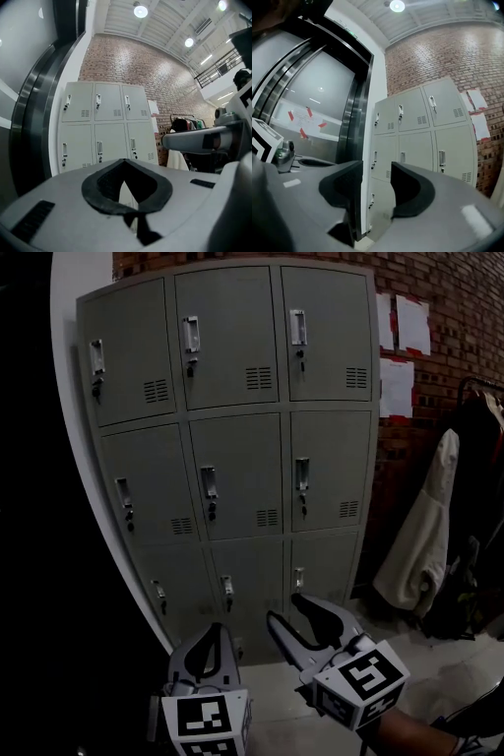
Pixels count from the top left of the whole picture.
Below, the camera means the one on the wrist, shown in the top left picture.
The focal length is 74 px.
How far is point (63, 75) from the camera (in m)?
0.565
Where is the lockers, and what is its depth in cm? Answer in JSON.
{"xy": [98, 128], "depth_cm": 60.2}
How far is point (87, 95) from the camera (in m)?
0.637
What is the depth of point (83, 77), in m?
1.087
